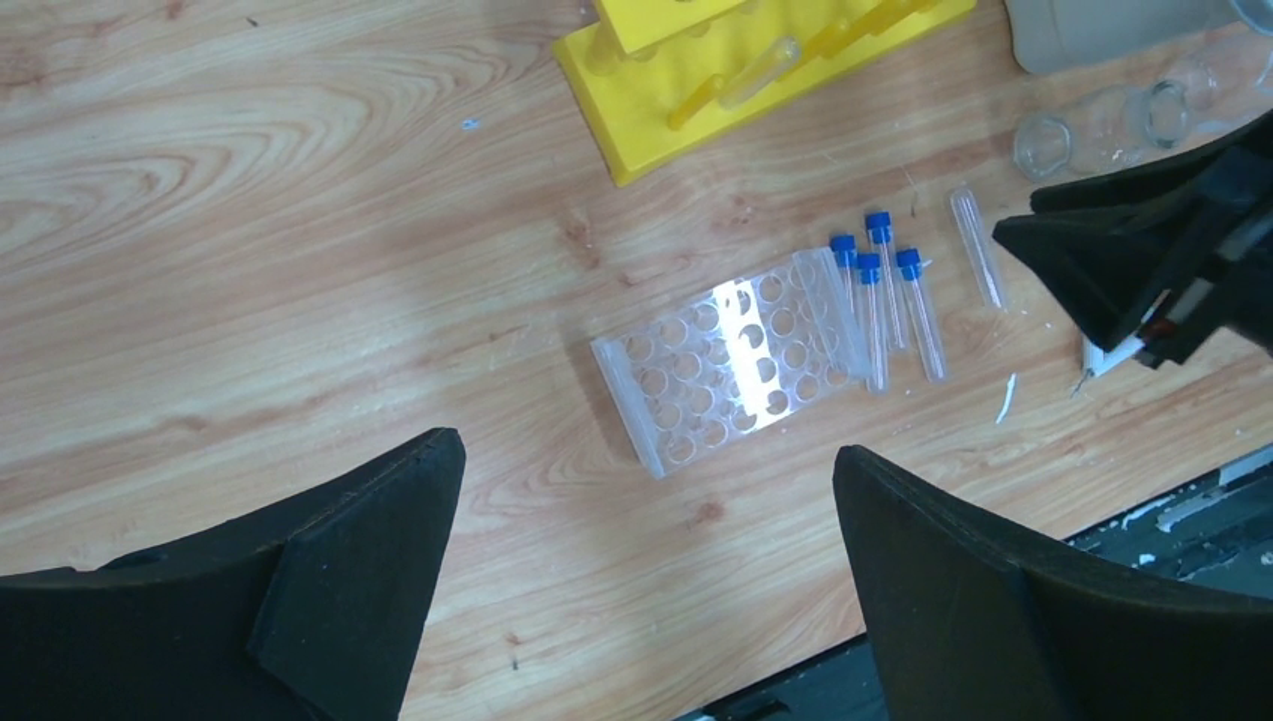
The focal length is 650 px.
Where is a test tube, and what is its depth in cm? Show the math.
Location: (908, 256)
Opposite edges: (905, 249), (941, 382)
Size in the image = √((941 − 905)² + (382 − 249)²) = 138 px
True size ≈ 8.6 cm
Distance = focal length × true size / size in the image = 650 × 8.6 / 138 = 40.5 cm
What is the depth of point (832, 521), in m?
0.396
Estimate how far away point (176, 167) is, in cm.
29.7
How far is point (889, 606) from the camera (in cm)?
11.3
